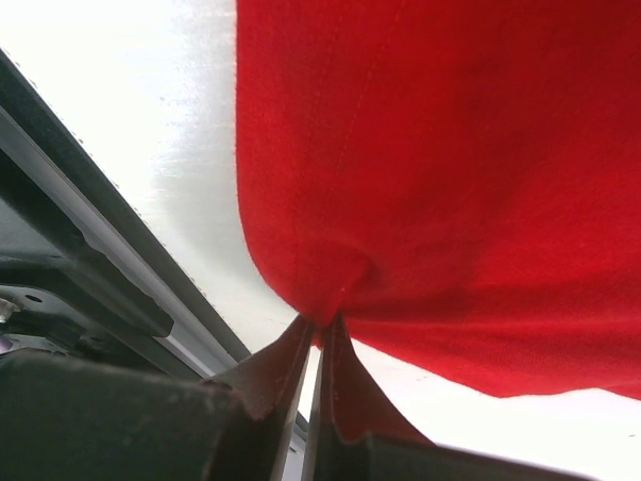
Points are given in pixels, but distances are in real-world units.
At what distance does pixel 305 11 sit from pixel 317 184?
1.49 inches

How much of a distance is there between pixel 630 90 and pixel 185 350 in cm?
19.7

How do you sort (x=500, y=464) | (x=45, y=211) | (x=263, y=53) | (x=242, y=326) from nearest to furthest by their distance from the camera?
(x=500, y=464)
(x=263, y=53)
(x=45, y=211)
(x=242, y=326)

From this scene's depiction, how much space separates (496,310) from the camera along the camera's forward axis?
0.399ft

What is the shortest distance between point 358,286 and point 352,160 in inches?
1.78

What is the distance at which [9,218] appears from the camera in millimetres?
124

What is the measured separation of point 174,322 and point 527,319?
14.5 cm

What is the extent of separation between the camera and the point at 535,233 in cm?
9.9

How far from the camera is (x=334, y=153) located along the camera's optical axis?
3.62 inches

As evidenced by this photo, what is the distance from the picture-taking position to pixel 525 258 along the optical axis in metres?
0.106

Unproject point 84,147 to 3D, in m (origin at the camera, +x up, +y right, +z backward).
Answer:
(0.023, -0.059, -0.104)

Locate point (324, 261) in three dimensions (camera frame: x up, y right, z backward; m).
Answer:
(-0.006, 0.001, -0.118)

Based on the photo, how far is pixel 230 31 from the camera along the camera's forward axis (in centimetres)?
7.4

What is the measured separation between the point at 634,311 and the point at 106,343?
0.197 metres

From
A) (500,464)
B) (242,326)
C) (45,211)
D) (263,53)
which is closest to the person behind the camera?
(500,464)

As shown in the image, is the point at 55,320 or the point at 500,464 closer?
the point at 500,464

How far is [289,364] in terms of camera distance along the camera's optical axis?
0.312 ft

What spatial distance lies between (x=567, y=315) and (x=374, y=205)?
67 mm

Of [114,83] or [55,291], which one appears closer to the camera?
[114,83]

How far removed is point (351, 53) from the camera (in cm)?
7.5

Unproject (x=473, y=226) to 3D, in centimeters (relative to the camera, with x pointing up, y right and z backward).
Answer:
(0.3, 3.7, -10.1)

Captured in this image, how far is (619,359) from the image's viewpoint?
0.130m

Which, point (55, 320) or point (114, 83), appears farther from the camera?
point (55, 320)
